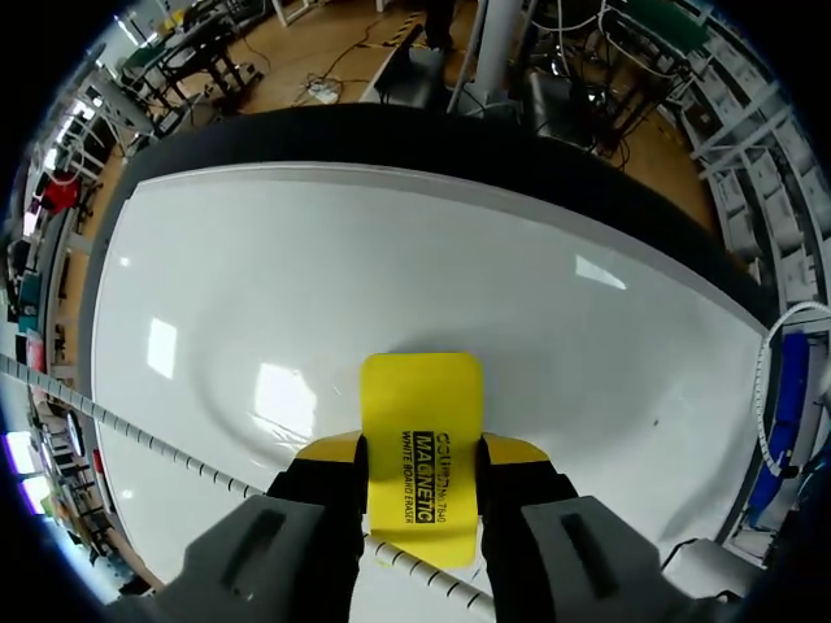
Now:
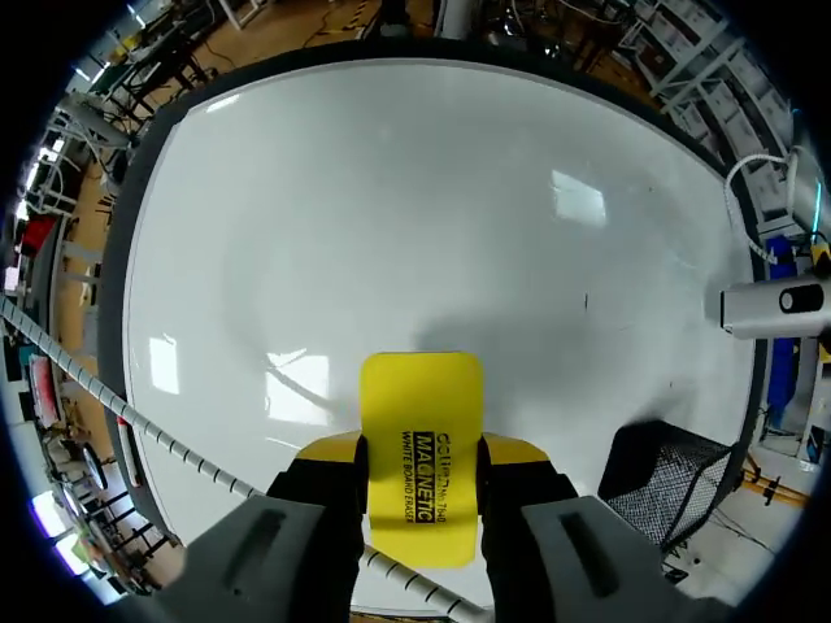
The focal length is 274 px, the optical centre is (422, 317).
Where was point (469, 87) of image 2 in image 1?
[408, 251]
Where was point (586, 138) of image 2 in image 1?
[589, 359]
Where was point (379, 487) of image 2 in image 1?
moved
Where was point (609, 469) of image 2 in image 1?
out of view
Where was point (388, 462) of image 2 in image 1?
moved
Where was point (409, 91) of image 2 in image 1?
[311, 257]
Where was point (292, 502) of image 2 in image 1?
on the gripper
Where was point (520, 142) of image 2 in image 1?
hidden
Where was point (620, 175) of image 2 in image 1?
[615, 421]
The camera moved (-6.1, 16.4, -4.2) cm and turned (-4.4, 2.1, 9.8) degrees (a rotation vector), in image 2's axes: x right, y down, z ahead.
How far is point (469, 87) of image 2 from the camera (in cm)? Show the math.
Match in image 1: (408, 251)
Lens distortion: too large to triangulate
Depth by eye ≈ 17.9 cm
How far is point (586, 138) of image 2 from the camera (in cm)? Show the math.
Match in image 1: (589, 359)
Lens distortion: too large to triangulate
Depth by eye ≈ 17.9 cm
